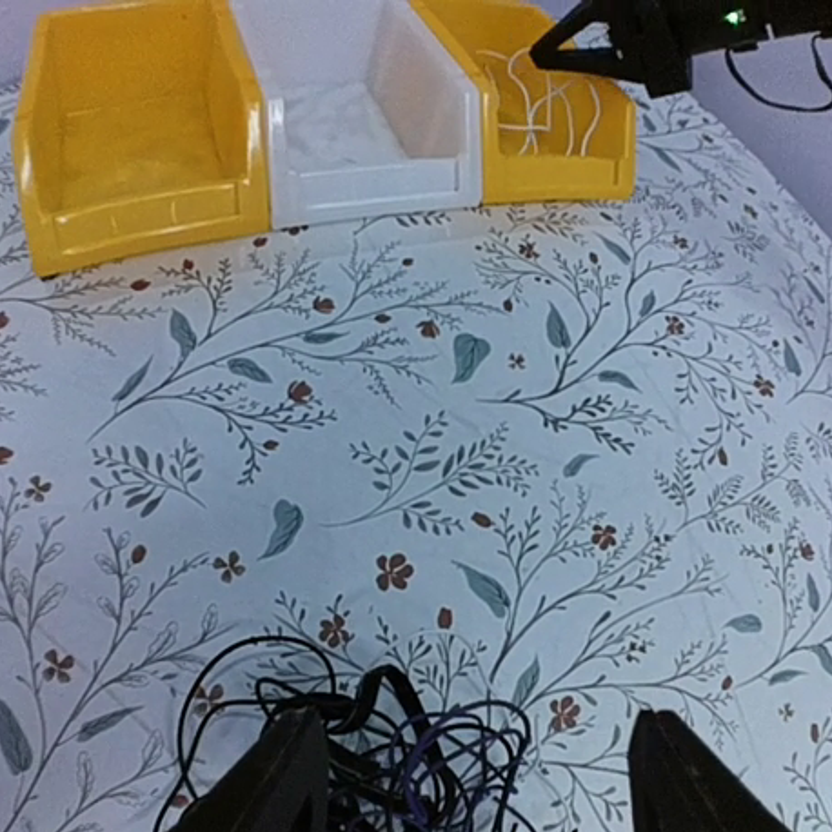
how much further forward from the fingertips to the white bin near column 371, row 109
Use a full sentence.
The forward distance from the fingertips along the gripper's pointing direction to the white bin near column 371, row 109 is 387 millimetres.
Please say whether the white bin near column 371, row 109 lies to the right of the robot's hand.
no
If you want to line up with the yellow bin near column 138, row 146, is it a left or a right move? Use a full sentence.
The yellow bin near column 138, row 146 is positioned to the gripper's left.
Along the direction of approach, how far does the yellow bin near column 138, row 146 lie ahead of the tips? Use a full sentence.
Looking down the gripper's axis, the fingertips are behind the yellow bin near column 138, row 146 by 294 millimetres.
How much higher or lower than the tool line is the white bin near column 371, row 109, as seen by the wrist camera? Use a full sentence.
In the eye-in-hand camera, the up/down gap between the gripper's aim and the white bin near column 371, row 109 is 120 millimetres up.
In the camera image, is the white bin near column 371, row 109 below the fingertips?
No.
